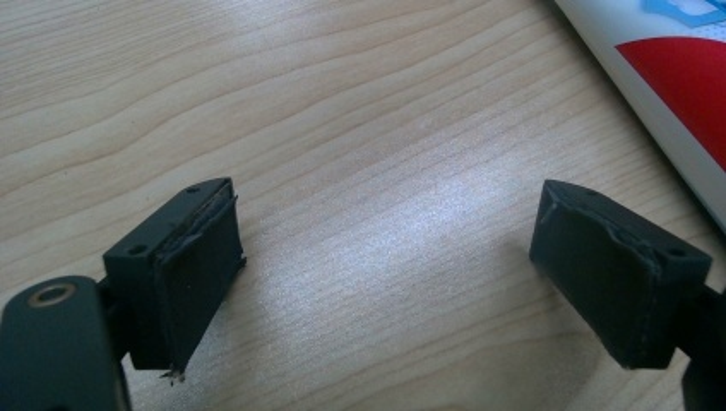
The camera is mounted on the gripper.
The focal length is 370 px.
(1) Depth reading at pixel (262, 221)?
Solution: 10.9 centimeters
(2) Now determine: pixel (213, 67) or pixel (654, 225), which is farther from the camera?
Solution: Pixel (213, 67)
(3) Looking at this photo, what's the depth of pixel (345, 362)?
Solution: 9.5 centimeters
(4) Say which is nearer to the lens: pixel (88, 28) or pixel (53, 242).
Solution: Pixel (53, 242)
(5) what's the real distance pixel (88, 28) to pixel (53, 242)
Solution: 8.6 centimeters
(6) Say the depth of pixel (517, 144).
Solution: 12.1 centimeters
